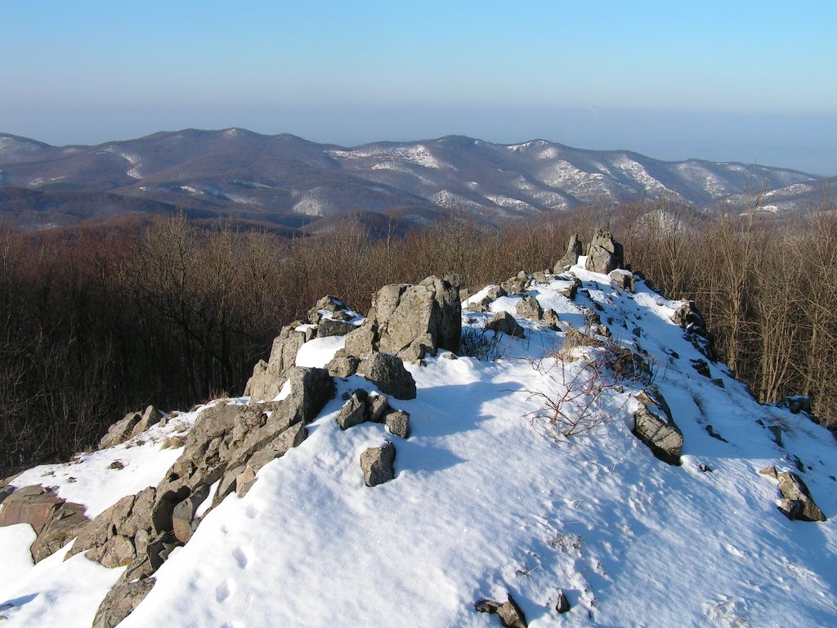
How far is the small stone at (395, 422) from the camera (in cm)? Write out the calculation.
Opposite edges: (400, 410), (400, 437)
Actual size ≈ 29.0 cm
Size in the image = 437 − 410 = 27 px
Focal length ≈ 590 px
Depth = focal length × actual size / size in the image = 590 × 29.0 / 27 = 633.7 cm
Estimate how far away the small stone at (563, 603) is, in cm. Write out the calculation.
Opposite edges: (563, 591), (559, 614)
Actual size ≈ 18.2 cm
Size in the image = √((563 − 559)² + (614 − 591)²) = 23 px
Depth = focal length × actual size / size in the image = 590 × 18.2 / 23 = 466.9 cm
